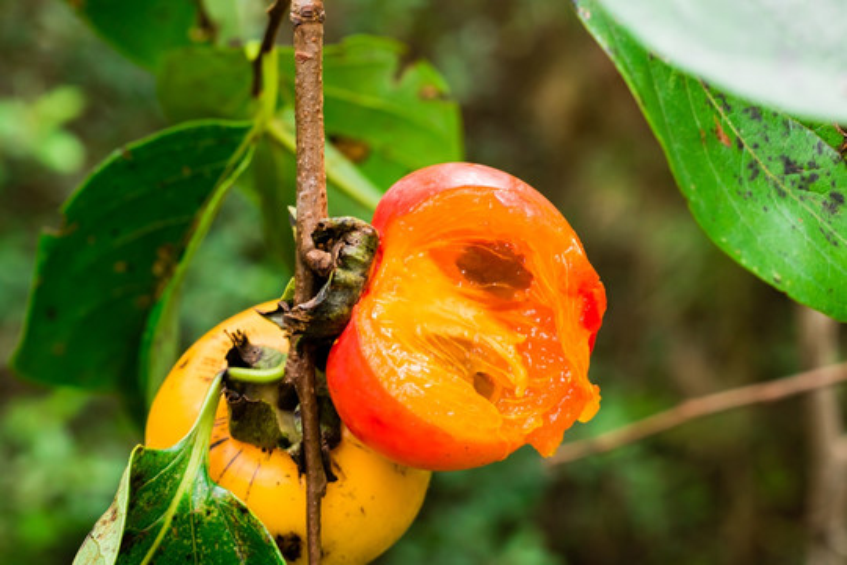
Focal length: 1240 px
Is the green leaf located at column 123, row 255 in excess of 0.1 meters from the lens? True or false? true
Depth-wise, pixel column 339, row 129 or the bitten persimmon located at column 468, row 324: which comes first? bitten persimmon located at column 468, row 324
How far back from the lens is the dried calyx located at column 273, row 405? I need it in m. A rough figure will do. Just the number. 0.25
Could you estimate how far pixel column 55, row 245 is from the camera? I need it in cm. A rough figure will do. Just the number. 32
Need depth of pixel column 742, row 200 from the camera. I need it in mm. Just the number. 248
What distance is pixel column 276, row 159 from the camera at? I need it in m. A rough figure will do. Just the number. 0.36
